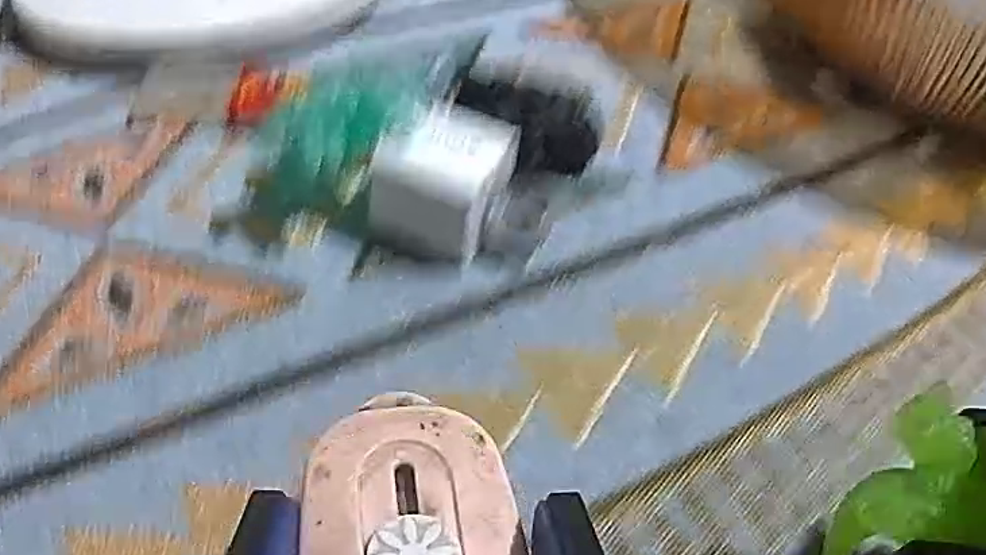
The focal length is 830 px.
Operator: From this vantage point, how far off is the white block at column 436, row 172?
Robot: 0.196 metres.
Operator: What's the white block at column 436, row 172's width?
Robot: 0.029 metres.
